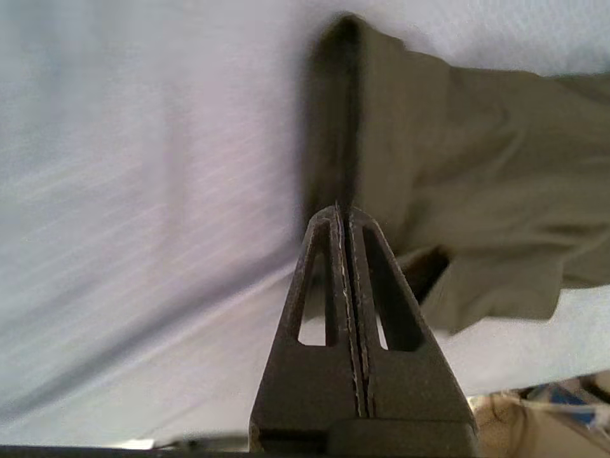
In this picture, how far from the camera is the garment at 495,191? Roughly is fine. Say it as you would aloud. two hundred thirty-six millimetres
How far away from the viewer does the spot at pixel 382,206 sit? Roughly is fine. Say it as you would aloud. two hundred nine millimetres
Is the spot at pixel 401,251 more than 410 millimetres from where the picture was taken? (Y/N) N
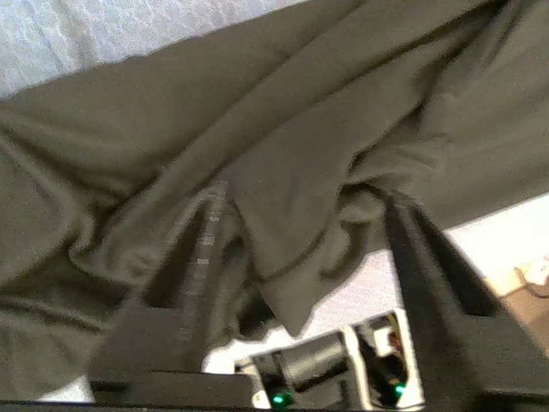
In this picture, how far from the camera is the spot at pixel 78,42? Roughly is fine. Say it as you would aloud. one hundred seventy-two millimetres
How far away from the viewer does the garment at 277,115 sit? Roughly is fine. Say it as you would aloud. one hundred sixty-two millimetres
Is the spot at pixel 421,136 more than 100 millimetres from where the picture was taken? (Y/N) Y
